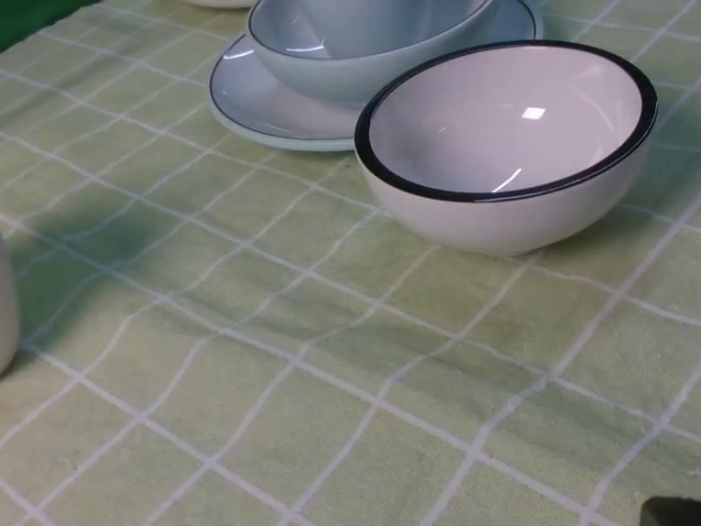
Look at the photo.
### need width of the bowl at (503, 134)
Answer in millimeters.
110 millimeters, roughly.

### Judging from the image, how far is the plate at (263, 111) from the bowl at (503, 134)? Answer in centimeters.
14.5 centimeters or so.

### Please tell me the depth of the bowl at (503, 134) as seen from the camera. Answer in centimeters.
Estimated at 35.1 centimeters.

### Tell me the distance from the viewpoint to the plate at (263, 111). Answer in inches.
It's about 17.1 inches away.

